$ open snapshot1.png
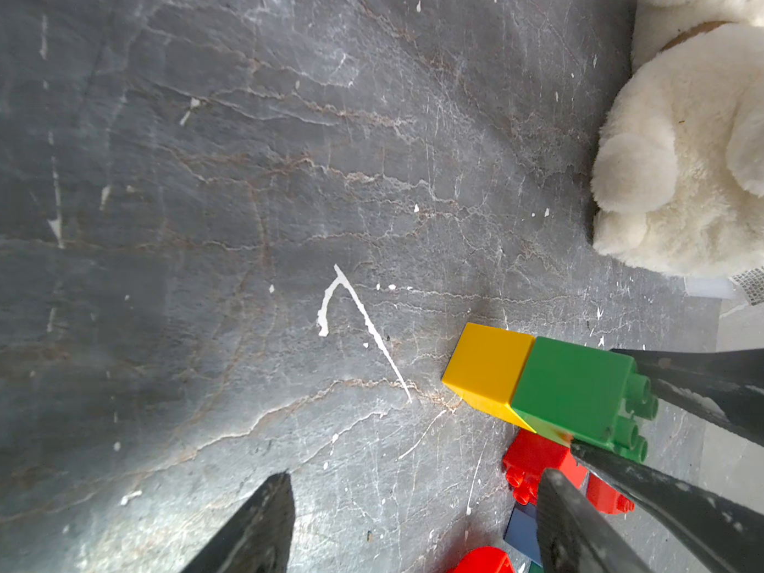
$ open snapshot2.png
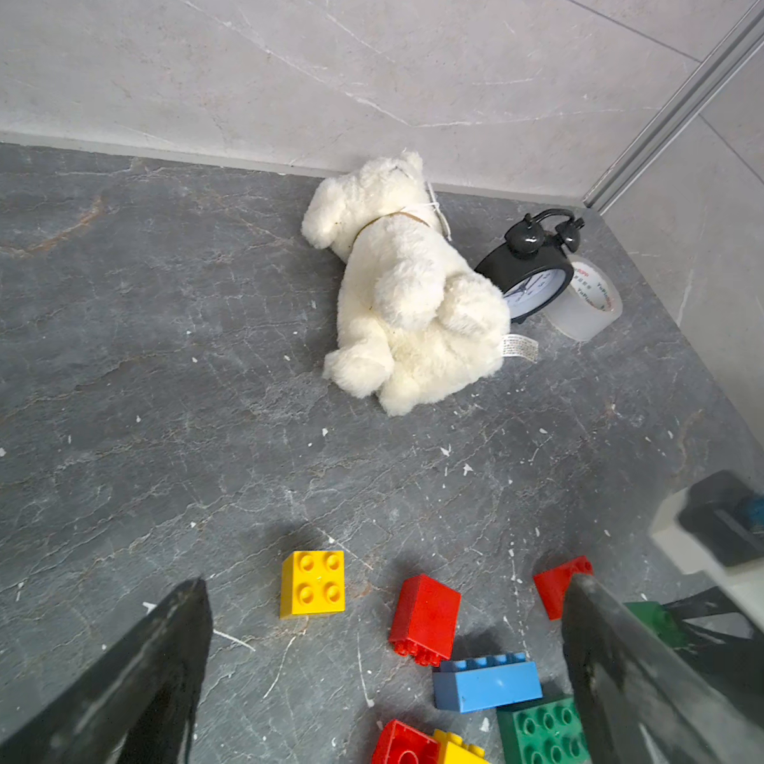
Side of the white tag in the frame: right.
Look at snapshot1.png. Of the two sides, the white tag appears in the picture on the right.
